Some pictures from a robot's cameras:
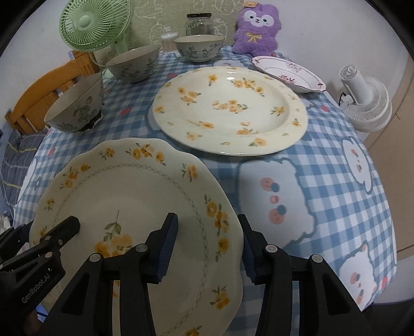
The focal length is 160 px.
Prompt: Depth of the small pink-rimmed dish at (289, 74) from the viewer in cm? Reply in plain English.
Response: The distance from the camera to the small pink-rimmed dish at (289, 74) is 29.0 cm.

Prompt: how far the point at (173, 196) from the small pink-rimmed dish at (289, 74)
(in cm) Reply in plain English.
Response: Between the point at (173, 196) and the small pink-rimmed dish at (289, 74), the distance is 39.2 cm.

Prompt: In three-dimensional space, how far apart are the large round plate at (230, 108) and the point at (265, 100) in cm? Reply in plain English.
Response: A string stretched from the large round plate at (230, 108) to the point at (265, 100) would measure 5.9 cm.

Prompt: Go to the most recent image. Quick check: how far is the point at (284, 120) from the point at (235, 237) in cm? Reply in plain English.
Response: Taking depth into account, the point at (284, 120) and the point at (235, 237) are 14.8 cm apart.

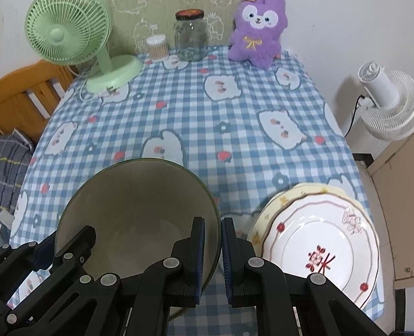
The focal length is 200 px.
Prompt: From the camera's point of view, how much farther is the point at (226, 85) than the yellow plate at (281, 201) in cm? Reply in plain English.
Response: Measured from the camera, the point at (226, 85) sits behind the yellow plate at (281, 201) by 18.5 cm.

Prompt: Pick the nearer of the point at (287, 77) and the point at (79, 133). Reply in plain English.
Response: Of the point at (287, 77) and the point at (79, 133), the lower depth value goes to the point at (79, 133).

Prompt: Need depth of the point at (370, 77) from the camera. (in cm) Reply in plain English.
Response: The distance between the camera and the point at (370, 77) comes out to 41.1 cm.

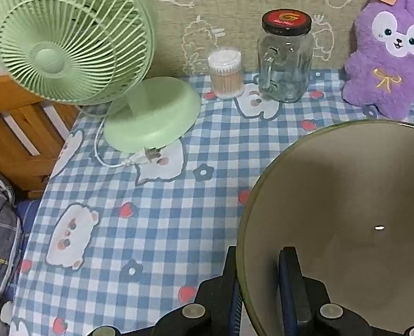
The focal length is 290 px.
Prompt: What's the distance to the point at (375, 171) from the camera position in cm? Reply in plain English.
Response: Seen from the camera, the point at (375, 171) lies at a depth of 12.8 cm.

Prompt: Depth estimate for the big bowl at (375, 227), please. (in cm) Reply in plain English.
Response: From where the picture was taken, the big bowl at (375, 227) is about 13.5 cm away.

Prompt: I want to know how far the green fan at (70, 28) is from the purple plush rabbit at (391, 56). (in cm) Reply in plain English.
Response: Straight-line distance, the green fan at (70, 28) to the purple plush rabbit at (391, 56): 41.0 cm.

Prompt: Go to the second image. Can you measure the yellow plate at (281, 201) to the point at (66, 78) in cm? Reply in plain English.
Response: Straight-line distance, the yellow plate at (281, 201) to the point at (66, 78): 72.5 cm.

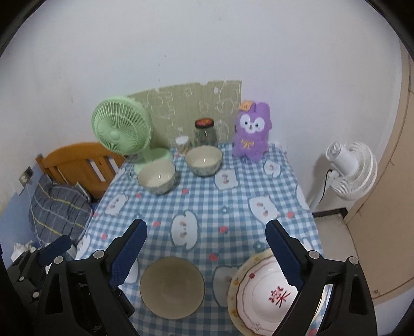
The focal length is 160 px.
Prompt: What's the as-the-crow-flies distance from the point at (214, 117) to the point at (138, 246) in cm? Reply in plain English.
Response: The segment joining the point at (214, 117) and the point at (138, 246) has a length of 59.1 cm.

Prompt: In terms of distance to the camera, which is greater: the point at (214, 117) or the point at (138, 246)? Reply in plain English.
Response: Between the point at (214, 117) and the point at (138, 246), the more distant from the lens is the point at (214, 117).

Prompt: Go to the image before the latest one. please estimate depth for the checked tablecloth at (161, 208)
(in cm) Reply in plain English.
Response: Judging by eye, the checked tablecloth at (161, 208) is 37.8 cm from the camera.

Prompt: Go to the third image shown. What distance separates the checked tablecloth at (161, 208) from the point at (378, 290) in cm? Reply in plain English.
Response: A straight line from the checked tablecloth at (161, 208) to the point at (378, 290) would be 29.6 cm long.

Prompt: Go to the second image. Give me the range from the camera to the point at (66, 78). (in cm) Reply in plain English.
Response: The distance from the camera to the point at (66, 78) is 51.0 cm.

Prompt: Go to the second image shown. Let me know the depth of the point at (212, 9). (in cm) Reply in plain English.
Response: The camera is separated from the point at (212, 9) by 42.6 cm.

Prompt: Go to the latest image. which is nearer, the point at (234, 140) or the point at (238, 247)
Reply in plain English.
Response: The nearer to the camera, of the point at (234, 140) and the point at (238, 247), is the point at (238, 247).

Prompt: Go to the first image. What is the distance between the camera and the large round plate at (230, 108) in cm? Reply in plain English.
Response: Seen from the camera, the large round plate at (230, 108) lies at a depth of 20.8 cm.

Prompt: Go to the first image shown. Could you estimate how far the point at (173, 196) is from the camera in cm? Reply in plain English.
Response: The distance between the lens and the point at (173, 196) is 13.1 cm.

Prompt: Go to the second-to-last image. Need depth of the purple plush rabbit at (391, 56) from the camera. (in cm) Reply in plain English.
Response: Looking through the camera, the purple plush rabbit at (391, 56) is about 34.2 cm away.

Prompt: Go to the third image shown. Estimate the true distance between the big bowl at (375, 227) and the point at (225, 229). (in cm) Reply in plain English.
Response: The point at (225, 229) lies at a distance from the big bowl at (375, 227) of about 22.5 cm.

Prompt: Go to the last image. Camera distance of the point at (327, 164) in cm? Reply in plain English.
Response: From the lens, the point at (327, 164) is about 71.4 cm away.

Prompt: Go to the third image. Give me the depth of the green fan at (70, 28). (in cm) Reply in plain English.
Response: The estimated depth of the green fan at (70, 28) from the camera is 23.3 cm.

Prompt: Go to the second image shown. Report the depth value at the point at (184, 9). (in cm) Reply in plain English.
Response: The z-distance from the camera to the point at (184, 9) is 42.0 cm.

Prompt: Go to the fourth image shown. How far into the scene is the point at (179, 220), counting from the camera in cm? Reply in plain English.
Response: Seen from the camera, the point at (179, 220) lies at a depth of 42.5 cm.

